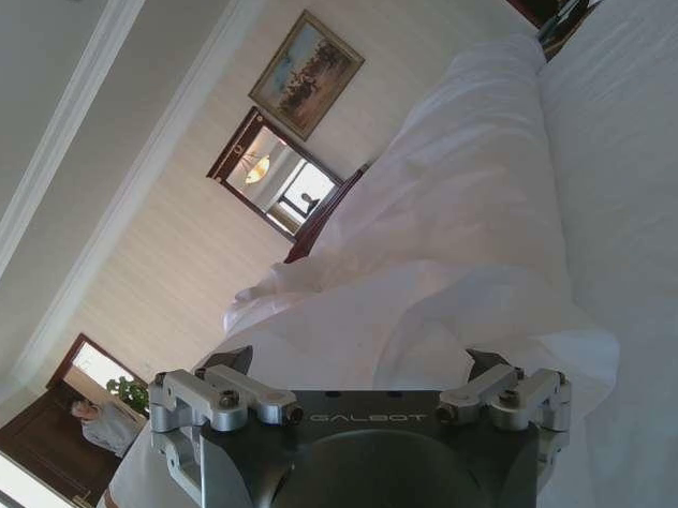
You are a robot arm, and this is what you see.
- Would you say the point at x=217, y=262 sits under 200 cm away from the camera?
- no
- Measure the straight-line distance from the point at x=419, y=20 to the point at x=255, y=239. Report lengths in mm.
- 2240 mm
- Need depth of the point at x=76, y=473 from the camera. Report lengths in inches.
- 167.1 in
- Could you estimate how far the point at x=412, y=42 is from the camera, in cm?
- 322.3 cm
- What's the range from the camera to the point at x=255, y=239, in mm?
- 3858 mm
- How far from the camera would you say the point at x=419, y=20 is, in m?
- 3.173 m
